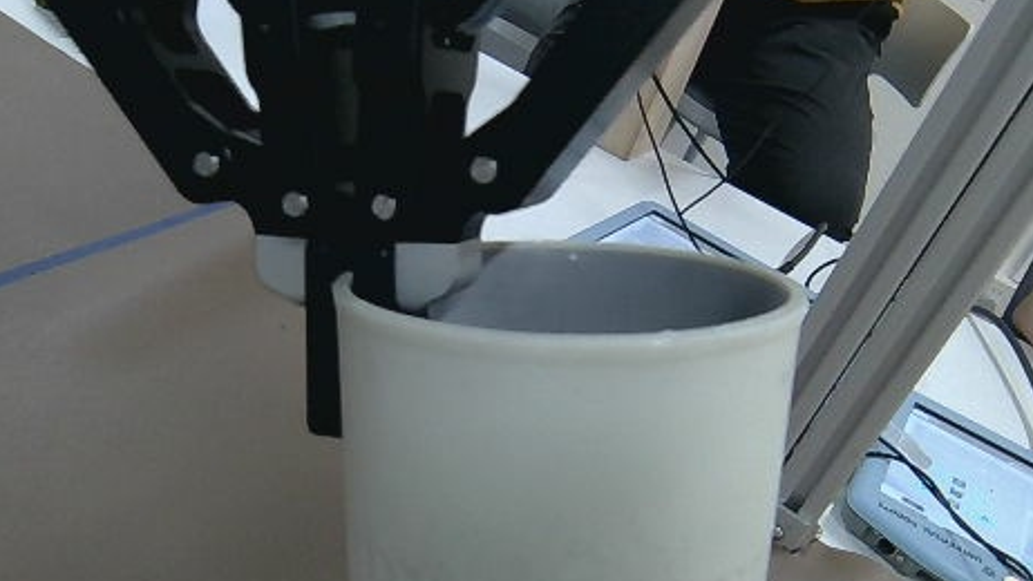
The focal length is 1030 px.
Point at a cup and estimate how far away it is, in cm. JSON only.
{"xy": [562, 434], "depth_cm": 18.2}
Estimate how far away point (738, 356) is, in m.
0.185
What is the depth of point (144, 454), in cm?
51.0
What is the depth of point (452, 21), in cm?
18.9
